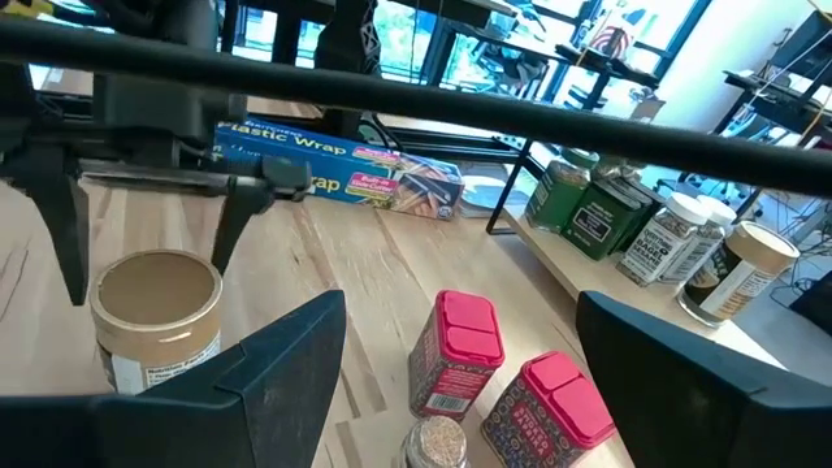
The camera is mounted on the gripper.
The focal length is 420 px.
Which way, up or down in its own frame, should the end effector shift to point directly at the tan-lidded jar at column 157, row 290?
down

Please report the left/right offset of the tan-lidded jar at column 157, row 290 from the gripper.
15.5 centimeters left

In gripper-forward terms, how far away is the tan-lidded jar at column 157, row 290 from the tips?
~10.7 centimeters

